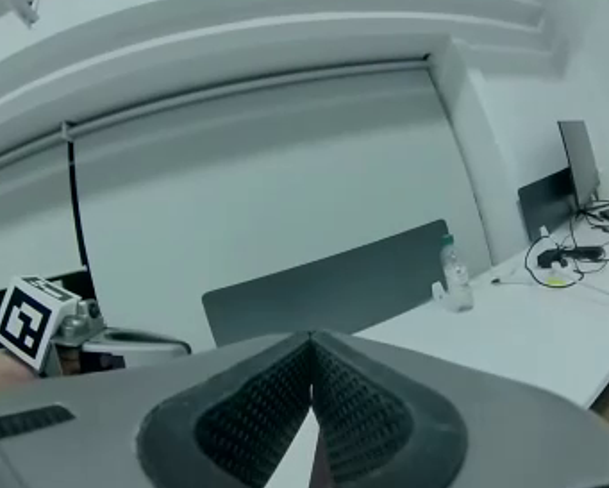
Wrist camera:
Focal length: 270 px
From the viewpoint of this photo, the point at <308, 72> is 103.7 cm away.
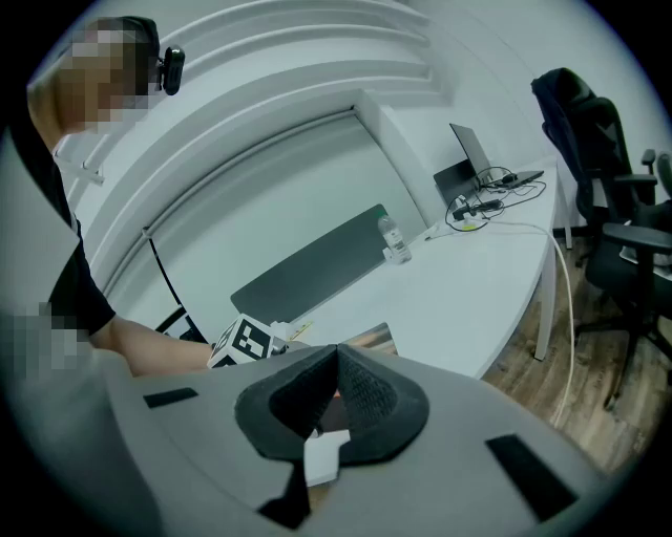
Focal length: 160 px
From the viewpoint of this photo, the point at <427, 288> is 36.0 cm away.
